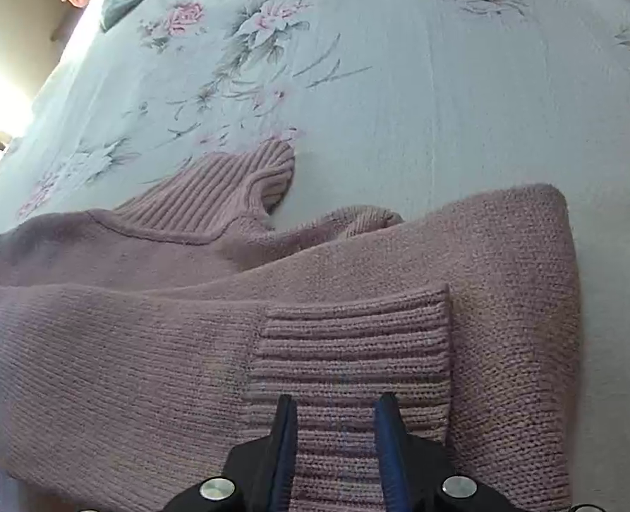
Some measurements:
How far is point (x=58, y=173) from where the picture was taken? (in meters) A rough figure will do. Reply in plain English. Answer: The picture puts point (x=58, y=173) at a depth of 0.53 metres.
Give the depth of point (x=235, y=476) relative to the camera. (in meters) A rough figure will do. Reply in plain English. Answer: Looking through the camera, point (x=235, y=476) is about 0.08 metres away.
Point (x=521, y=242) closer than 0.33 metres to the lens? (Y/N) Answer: Y
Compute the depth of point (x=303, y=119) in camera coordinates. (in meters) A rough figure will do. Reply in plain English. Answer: The picture puts point (x=303, y=119) at a depth of 0.41 metres.
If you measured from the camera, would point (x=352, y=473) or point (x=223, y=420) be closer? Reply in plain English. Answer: Comparing how far point (x=352, y=473) and point (x=223, y=420) are from the camera, the nearer is point (x=352, y=473).
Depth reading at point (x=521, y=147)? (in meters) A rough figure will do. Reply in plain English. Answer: In camera coordinates, point (x=521, y=147) has a depth of 0.28 metres.
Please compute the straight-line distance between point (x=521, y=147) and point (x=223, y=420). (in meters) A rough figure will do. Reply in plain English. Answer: A string stretched from point (x=521, y=147) to point (x=223, y=420) would measure 0.26 metres.
